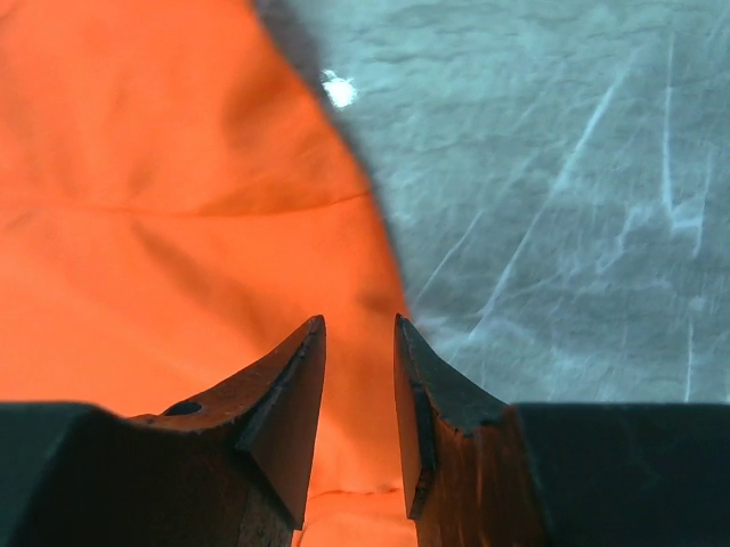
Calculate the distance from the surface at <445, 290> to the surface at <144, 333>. About 12.7 cm.
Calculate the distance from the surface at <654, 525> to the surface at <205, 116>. About 16.2 cm.
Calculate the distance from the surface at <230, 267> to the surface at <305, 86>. About 7.3 cm.
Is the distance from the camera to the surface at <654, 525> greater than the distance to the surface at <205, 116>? No.
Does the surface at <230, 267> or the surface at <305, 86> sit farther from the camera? The surface at <230, 267>.
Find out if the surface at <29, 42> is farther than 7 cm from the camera Yes.
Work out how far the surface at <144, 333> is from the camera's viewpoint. About 18.8 cm.
